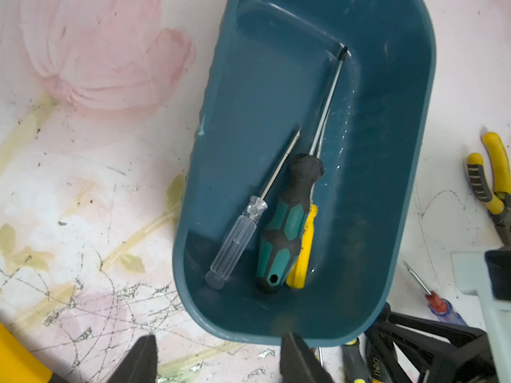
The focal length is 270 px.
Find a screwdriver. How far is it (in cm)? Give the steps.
Pixel: (281, 234)
Endpoints: (290, 164), (322, 174)
Apparent span = sqrt((322 - 290)**2 + (174 - 164)**2) = 34 px
True span ~ 2.7 cm
Distance = focal length * true span / apparent span = 270 * 2.7 / 34 = 21.4 cm
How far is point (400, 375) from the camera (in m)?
0.238
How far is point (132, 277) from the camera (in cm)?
20.4
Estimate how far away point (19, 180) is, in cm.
17.7
